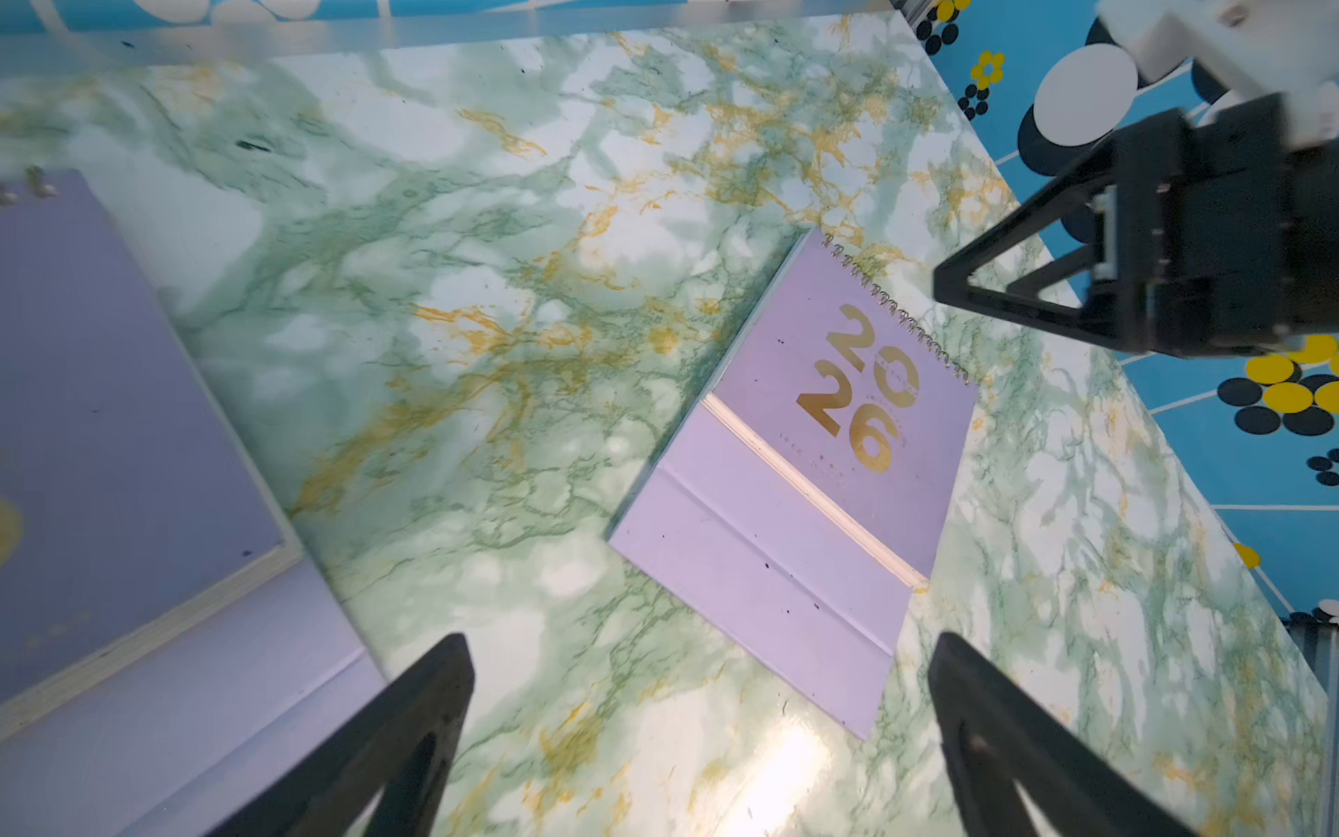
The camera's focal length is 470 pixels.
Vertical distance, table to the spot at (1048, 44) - 5 cm
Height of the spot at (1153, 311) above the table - 14 cm
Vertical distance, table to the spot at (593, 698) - 0 cm
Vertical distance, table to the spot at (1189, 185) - 16 cm
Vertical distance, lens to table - 20 cm
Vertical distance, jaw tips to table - 10 cm
